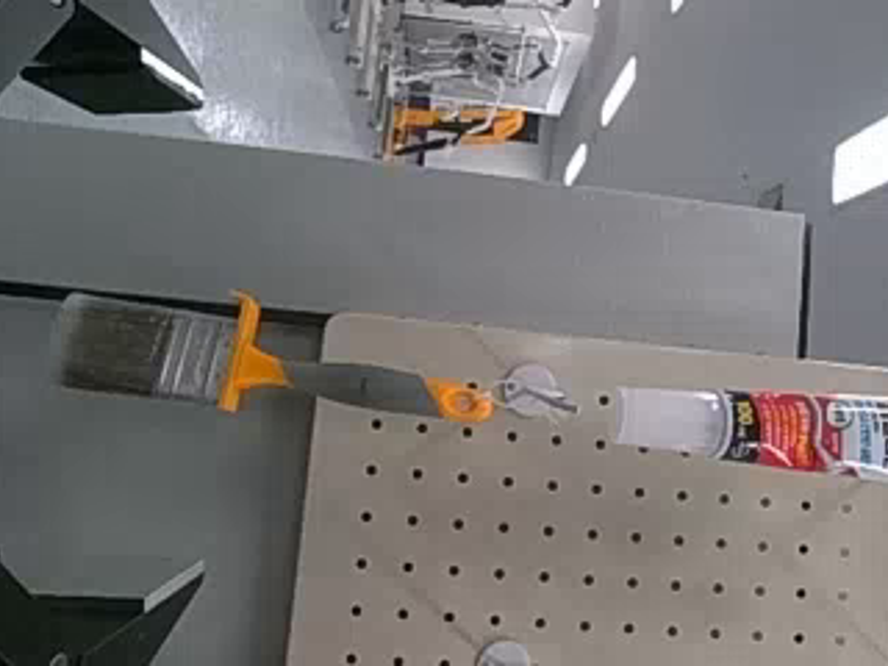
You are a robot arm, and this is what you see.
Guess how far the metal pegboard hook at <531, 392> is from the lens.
roughly 367 millimetres
